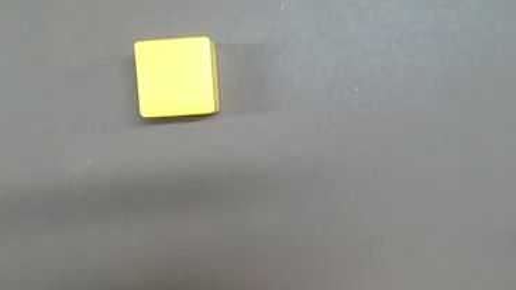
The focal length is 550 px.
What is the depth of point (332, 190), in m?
0.412
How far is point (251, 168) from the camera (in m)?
0.410
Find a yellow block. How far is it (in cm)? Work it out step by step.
Pixel: (175, 68)
Opposite edges: (137, 80), (216, 74)
Size in the image = sqrt((216 - 137)**2 + (80 - 74)**2) = 79 px
True size ~ 5.3 cm
Distance = focal length * true size / size in the image = 550 * 5.3 / 79 = 36.9 cm
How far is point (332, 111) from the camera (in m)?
0.401
